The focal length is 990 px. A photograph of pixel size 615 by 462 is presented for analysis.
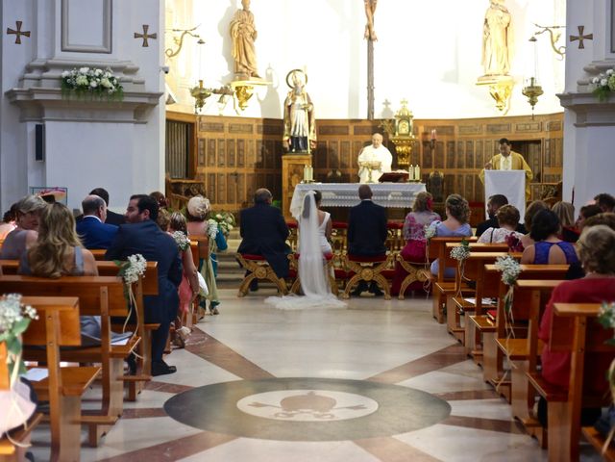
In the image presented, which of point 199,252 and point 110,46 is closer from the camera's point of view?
point 199,252

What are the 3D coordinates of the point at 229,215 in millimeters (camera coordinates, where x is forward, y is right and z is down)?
(12664, -1002, -203)

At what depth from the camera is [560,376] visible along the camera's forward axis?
16.4ft

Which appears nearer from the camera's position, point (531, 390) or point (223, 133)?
point (531, 390)

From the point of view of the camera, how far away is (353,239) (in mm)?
11719

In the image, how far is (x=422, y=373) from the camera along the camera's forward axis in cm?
744

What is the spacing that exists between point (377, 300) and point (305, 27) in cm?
1147

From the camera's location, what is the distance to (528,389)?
579 centimetres

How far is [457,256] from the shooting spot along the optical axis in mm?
8070

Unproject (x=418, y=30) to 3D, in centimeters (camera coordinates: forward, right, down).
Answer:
(2170, 243, -439)

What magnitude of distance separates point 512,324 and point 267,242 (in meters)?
5.31

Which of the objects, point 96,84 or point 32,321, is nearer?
point 32,321

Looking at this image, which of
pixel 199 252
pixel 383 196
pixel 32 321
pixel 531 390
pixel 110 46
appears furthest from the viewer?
pixel 383 196

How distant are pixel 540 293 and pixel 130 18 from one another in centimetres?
818

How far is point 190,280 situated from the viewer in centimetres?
886

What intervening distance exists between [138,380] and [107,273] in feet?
2.38

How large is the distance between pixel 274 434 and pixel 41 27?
7922 mm

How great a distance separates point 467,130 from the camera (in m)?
20.4

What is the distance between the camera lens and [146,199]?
23.5 ft

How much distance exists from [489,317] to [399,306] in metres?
3.81

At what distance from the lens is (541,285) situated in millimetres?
5477

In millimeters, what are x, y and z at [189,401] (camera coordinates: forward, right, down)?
(6492, -772, 1119)

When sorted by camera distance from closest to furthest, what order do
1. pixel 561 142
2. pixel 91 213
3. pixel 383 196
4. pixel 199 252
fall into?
pixel 91 213 → pixel 199 252 → pixel 383 196 → pixel 561 142
